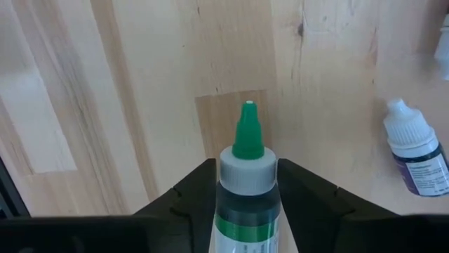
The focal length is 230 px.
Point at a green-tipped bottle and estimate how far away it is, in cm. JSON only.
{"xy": [247, 175], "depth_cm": 9.6}
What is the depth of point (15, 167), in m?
0.153
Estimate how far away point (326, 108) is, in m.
0.115
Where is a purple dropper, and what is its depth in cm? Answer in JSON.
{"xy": [415, 152], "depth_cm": 10.0}
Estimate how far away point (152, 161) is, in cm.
13.8
